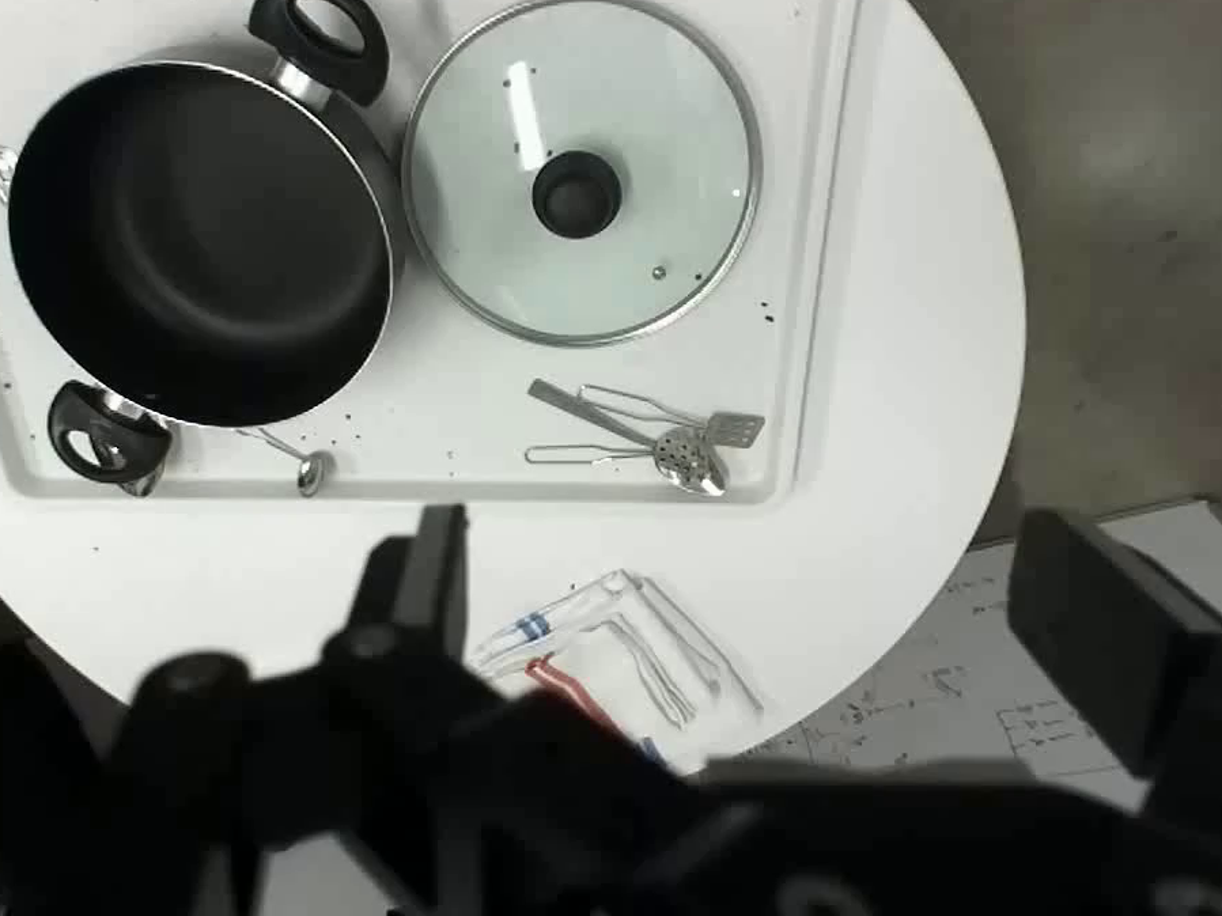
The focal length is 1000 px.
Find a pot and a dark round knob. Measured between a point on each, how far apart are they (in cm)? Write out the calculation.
Pot: at (199, 186), depth ≈ 71.7 cm
Dark round knob: at (574, 180), depth ≈ 64.1 cm
Gap across the image ≈ 26.8 cm
Depth gap = 71.7 − 64.1 = 7.6 cm
Distance = √(gap across the image² + depth gap²) = √(26.8² + 7.6²) = 27.9 cm
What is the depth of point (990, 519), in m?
1.696
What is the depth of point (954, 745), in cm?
135.2
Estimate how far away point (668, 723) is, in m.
0.951
